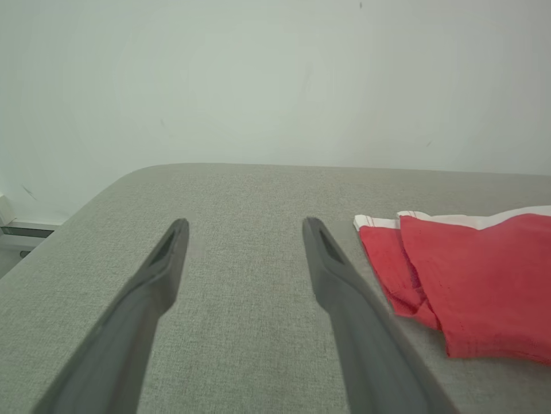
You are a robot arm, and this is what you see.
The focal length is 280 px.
<question>Tell me how far into the scene the point at x=22, y=290 sits, measured from the camera. A rough figure will do.</question>
<answer>24 centimetres</answer>
<question>Tell me how far into the scene the point at x=499, y=39 sits, measured from the camera. A rough figure will do.</question>
<answer>56 centimetres</answer>
<question>Tell me how far into the scene the point at x=290, y=321 sits, measured from the camera. A rough figure will do.</question>
<answer>22 centimetres</answer>
